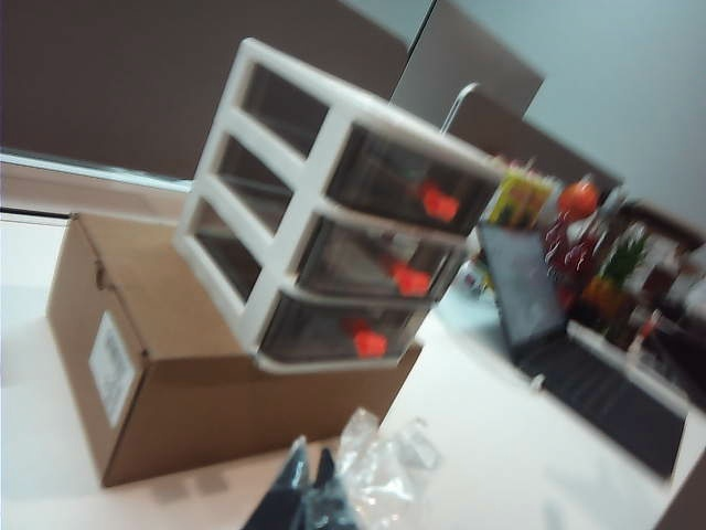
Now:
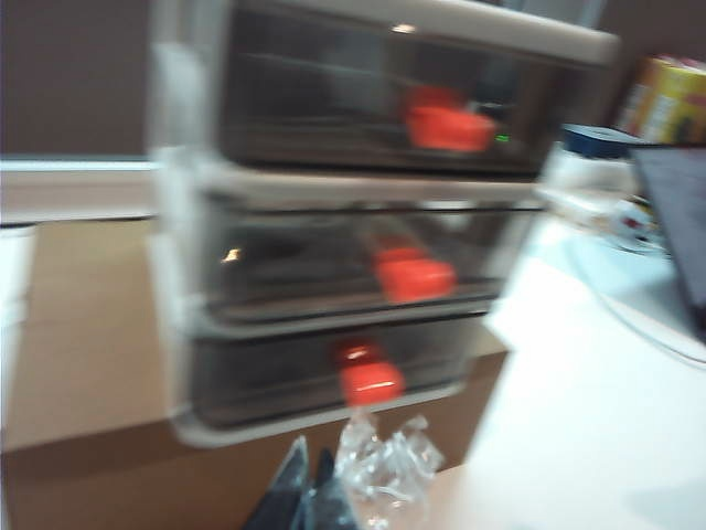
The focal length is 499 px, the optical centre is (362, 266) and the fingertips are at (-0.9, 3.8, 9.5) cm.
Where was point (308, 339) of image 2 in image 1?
[345, 311]
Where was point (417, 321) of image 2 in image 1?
[394, 312]
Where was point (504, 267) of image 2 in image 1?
[440, 286]
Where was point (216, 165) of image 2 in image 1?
[330, 203]
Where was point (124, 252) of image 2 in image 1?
[158, 245]
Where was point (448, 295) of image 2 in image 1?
[424, 294]
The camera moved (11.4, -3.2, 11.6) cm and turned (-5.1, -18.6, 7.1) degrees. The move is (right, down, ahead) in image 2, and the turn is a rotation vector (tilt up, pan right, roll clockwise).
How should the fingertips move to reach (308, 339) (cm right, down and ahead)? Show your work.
In image 1: (345, 311)
Lens distortion: small
Corrected for the turn = (345, 311) rotated by (5.1, 18.6, -7.1) degrees = (514, 259)
Disparity in x = 514 - 308 = 206 px
Pixels from centre = 514 - 362 = 152 px
Depth = (focal length * move right - pixels from centre * move ahead) / disparity = (499 * 11.4 - 152 * 11.6) / 206 = (5688.6 - 1763.2) / 206 = 3925.4 / 206 = 19.1 cm
Right of the camera = (x - centre x) * depth / focal length = (308 - 362) * 19.1 / 499 = -2.1 cm
Down from the camera = (y - centre y) * depth / focal length = (339 - 266) * 19.1 / 499 = 2.8 cm
From the fingertips = (right, down, depth) - fingertips = (-2.1, 2.8, 19.1) - (-0.9, 3.8, 9.5) = (-1.2, -1.0, 9.6) cm
Between the fingers? no
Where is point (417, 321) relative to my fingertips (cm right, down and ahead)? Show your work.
In image 1: (394, 312)
Lens distortion: small
Corrected for the turn = (394, 312) rotated by (5.1, 18.6, -7.1) degrees = (569, 254)
Disparity in x = 569 - 417 = 152 px
Pixels from centre = 569 - 362 = 207 px
Depth = (focal length * move right - pixels from centre * move ahead) / disparity = (499 * 11.4 - 207 * 11.6) / 152 = (5688.6 - 2401.2) / 152 = 3287.4 / 152 = 21.6 cm
Right of the camera = (x - centre x) * depth / focal length = (417 - 362) * 21.6 / 499 = 2.4 cm
Down from the camera = (y - centre y) * depth / focal length = (321 - 266) * 21.6 / 499 = 2.4 cm
From the fingertips = (right, down, depth) - fingertips = (2.4, 2.4, 21.6) - (-0.9, 3.8, 9.5) = (3.3, -1.4, 12.1) cm
Between the fingers? no
